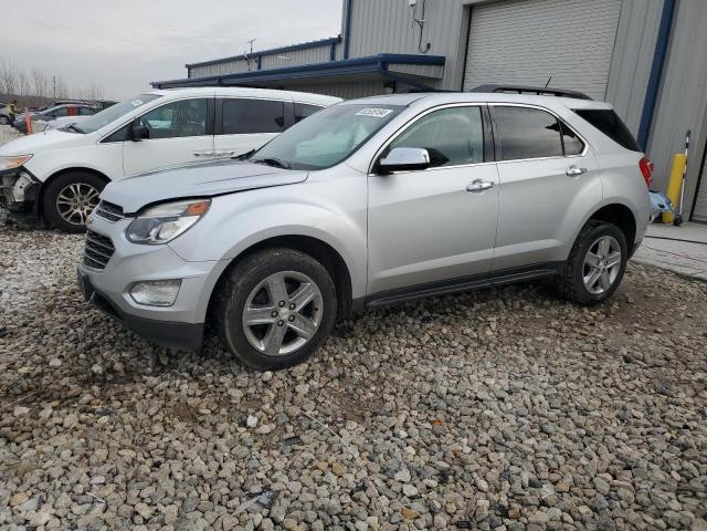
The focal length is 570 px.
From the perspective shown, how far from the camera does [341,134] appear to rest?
416cm

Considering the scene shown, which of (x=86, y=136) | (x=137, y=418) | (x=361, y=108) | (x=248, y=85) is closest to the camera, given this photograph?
(x=137, y=418)

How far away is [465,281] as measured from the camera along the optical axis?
427 centimetres

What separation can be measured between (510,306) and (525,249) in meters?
0.72

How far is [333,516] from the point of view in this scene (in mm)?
2443

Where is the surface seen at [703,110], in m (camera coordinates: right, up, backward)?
(5.46, 2.42, -8.91)

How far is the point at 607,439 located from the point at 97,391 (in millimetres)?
2863

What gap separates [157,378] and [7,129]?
33476 millimetres

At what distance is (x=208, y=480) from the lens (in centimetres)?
263

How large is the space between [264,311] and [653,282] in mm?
4400

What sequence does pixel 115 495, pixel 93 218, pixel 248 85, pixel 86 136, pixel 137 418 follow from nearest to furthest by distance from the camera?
pixel 115 495 → pixel 137 418 → pixel 93 218 → pixel 86 136 → pixel 248 85

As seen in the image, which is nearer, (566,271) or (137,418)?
(137,418)

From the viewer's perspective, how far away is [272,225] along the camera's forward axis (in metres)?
3.34

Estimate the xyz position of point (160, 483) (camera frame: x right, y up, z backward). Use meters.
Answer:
(-0.87, -0.99, -2.59)

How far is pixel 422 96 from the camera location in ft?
13.7

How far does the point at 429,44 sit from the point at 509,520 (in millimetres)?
13890

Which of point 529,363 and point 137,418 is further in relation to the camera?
point 529,363

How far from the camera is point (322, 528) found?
2.37 metres

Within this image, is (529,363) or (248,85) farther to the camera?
(248,85)

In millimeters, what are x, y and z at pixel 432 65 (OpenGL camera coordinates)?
(1943, 4905, -14039)

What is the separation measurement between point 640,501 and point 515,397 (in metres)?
0.98

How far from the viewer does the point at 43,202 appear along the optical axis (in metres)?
6.80

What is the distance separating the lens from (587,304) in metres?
5.04
